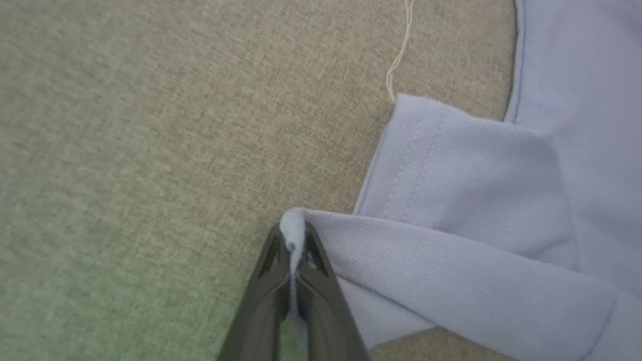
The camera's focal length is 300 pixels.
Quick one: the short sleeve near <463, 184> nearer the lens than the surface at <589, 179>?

yep

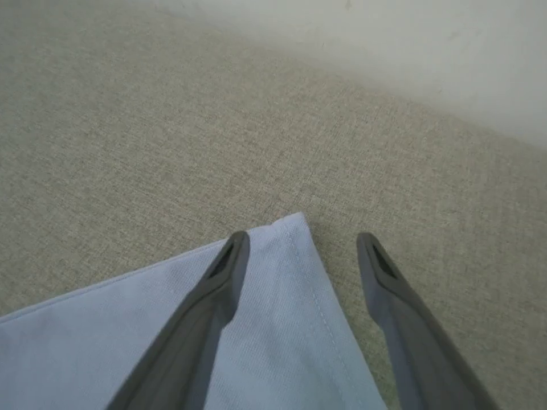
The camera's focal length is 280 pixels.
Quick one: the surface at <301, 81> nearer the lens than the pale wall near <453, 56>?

yep

